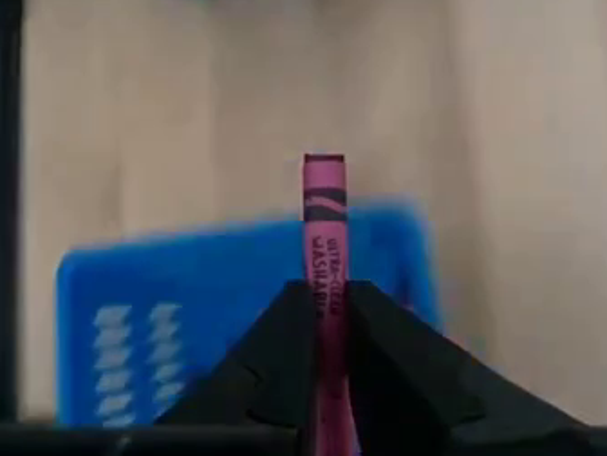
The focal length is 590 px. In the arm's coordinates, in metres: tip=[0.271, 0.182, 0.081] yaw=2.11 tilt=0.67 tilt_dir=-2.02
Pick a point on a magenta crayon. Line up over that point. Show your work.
Magenta crayon: pixel (322, 227)
Going straight down, the gripper lands at: (422, 307)
Offset right in the image ~ 0.002 m
Offset up in the image ~ 0.011 m
Image right, in the arm's axes = (cos(yaw), sin(yaw)) = (cos(2.11), sin(2.11)) = (-0.513, 0.858)
Image up, in the arm's axes = (-sin(yaw), cos(yaw)) = (-0.858, -0.513)
Move = offset right * image right + offset up * image up = 0.002 * (-0.513, 0.858) + 0.011 * (-0.858, -0.513) = (-0.010, -0.004) m
Goal = tip + move = (0.271, 0.182) + (-0.010, -0.004) = (0.261, 0.178) m
Distance to move = sqrt((-0.010)**2 + (-0.004)**2) = 0.011 m
Lined up to begin with (within 0.02 m)? 0.011 < 0.02, so yes
